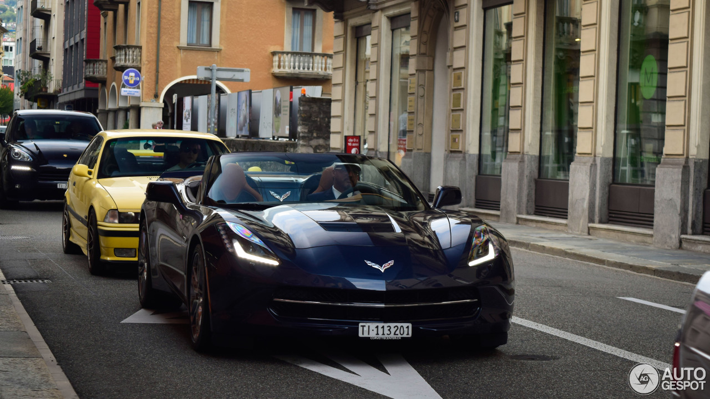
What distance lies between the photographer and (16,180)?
17.5m

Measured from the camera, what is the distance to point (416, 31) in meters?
23.7

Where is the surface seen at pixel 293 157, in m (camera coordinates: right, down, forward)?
(-0.47, -0.32, 7.32)

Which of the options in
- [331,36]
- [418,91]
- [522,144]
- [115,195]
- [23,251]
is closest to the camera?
[115,195]

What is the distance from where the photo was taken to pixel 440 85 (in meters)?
23.6

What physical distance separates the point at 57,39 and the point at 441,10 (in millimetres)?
58885

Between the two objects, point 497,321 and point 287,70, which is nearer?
point 497,321

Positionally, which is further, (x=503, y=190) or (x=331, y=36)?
(x=331, y=36)

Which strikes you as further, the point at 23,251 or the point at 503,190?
the point at 503,190

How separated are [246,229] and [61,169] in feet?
41.4

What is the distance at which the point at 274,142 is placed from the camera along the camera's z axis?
2875 centimetres

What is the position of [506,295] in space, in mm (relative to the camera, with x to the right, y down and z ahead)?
(945, 600, 5977)

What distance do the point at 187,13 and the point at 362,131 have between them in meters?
20.8

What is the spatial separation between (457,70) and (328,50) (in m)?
25.8

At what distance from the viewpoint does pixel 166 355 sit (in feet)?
20.0

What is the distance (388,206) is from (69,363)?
95.9 inches

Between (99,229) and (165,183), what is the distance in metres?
2.79

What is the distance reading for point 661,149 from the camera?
15.5 metres

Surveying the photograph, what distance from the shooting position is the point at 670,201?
47.5 feet

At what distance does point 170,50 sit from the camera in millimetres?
45219

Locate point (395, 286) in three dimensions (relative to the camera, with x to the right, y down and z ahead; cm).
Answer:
(23, 50, 553)

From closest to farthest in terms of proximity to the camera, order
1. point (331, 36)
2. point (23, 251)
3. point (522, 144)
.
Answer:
point (23, 251), point (522, 144), point (331, 36)

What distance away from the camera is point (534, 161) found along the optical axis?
1877 cm
